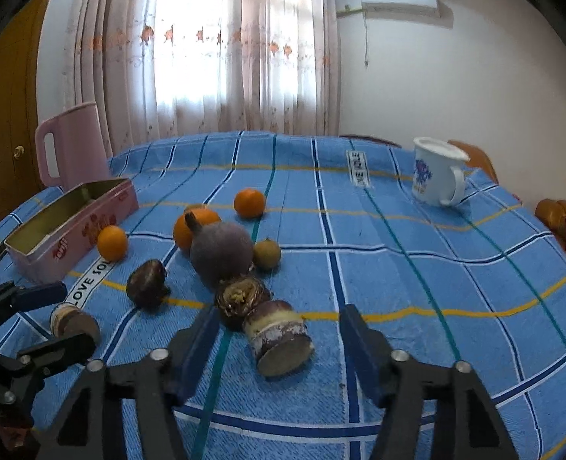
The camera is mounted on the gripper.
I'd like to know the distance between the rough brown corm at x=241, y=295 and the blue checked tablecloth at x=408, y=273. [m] 0.14 meters.
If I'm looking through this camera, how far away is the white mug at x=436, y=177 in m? 0.30 meters.
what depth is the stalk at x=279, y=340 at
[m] 0.10 meters.
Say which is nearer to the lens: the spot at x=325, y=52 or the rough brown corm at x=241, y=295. The rough brown corm at x=241, y=295.
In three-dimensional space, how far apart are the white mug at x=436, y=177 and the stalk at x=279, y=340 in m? 0.34 meters.
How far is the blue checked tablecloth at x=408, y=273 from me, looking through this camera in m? 0.18 meters.
